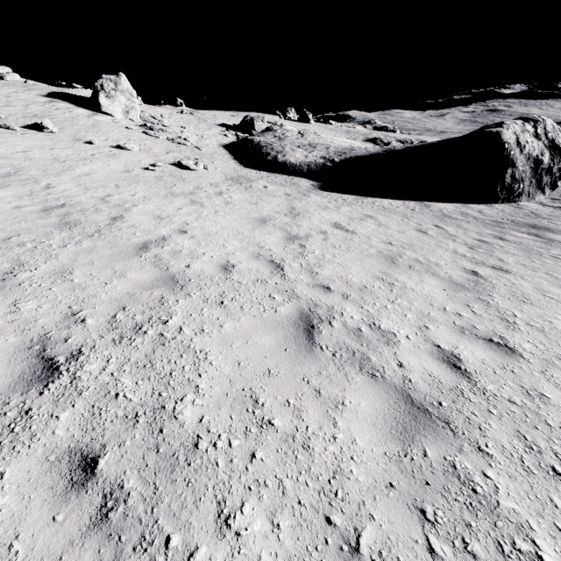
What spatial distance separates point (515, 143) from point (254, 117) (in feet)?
82.0

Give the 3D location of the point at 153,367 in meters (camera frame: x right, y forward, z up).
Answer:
(-1.43, 3.18, -0.99)

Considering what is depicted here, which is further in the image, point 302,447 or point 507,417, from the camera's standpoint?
point 507,417

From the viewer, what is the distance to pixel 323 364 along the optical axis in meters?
3.45

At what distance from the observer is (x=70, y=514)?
6.43 ft

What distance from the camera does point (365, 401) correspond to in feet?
9.82

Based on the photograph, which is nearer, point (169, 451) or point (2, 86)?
point (169, 451)

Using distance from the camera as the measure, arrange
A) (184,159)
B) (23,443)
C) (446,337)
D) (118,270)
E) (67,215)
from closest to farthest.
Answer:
(23,443) → (446,337) → (118,270) → (67,215) → (184,159)

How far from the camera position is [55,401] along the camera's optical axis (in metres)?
2.72

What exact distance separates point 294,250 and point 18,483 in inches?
234

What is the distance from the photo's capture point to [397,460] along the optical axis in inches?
97.0

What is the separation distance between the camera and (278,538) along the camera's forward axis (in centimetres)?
193

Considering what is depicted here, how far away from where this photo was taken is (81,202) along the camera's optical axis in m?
8.72

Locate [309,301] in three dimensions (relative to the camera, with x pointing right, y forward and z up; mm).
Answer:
(505, 4820, -354)

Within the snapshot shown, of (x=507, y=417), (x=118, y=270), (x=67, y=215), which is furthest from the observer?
(x=67, y=215)

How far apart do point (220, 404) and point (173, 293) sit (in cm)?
236

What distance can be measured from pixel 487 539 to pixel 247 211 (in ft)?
30.9

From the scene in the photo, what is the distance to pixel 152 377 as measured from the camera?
305 cm

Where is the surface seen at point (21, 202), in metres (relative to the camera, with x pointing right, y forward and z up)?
(-7.38, 7.99, 2.21)

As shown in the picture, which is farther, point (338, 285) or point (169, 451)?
point (338, 285)

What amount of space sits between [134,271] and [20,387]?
8.61 ft

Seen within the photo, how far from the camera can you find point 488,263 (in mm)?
7676

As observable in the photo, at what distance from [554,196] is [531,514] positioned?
2617cm
